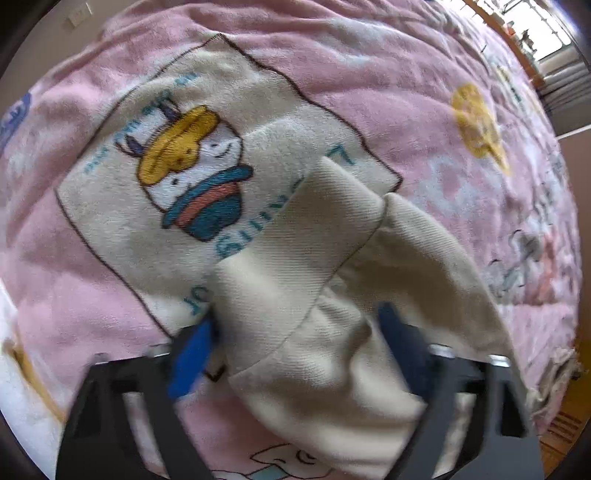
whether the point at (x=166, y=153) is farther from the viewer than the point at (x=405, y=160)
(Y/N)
N
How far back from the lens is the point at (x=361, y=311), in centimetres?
11.8 cm
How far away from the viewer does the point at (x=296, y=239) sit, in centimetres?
11.8 cm
